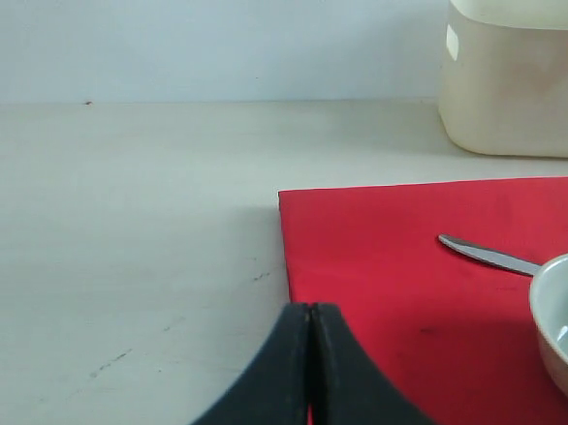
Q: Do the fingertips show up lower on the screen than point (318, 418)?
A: No.
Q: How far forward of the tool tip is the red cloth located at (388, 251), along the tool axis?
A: 24.0cm.
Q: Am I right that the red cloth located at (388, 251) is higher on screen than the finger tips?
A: Yes.
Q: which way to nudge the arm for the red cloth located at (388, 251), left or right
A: Right.
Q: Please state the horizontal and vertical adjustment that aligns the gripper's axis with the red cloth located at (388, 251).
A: Right: 6.1cm, down: 9.0cm.
